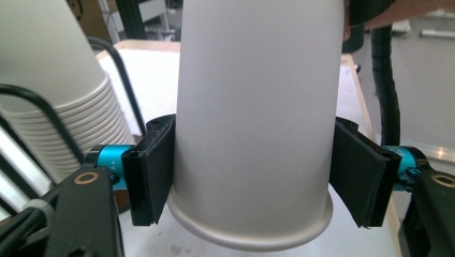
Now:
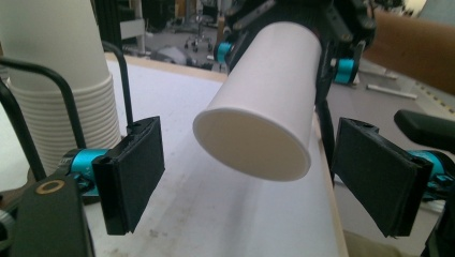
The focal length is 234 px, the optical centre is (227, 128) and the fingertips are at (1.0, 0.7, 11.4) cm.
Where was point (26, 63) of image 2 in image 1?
[3, 86]
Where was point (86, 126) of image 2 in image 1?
[89, 140]
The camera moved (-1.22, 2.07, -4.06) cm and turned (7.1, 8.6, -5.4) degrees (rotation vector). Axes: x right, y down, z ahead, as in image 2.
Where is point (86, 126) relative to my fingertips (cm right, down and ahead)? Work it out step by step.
In image 1: (89, 140)
Lens distortion: small
Without the rotation = (89, 140) rotated by (-7.1, -8.6, 5.4) degrees = (33, 156)
Shift in x = 33 - 86 = -53 px
Pixels from centre = 33 - 227 = -194 px
Depth = (focal length * move right - pixels from centre * move ahead) / shift = (234 * (-1.22) - (-194) * (-4.06)) / (-53) = (-285.48 - 787.64) / (-53) = -1073.12 / (-53) = 20.2 cm
Right of the camera = (x - centre x) * depth / focal length = (86 - 227) * 20.2 / 234 = -12.2 cm
Down from the camera = (y - centre y) * depth / focal length = (126 - 128) * 20.2 / 234 = -0.2 cm
Offset = (right, down, depth) - fingertips = (-12.2, -0.2, 20.2) - (1.0, 0.7, 11.4) = (-13.2, -0.9, 8.8) cm
Between the fingers? no
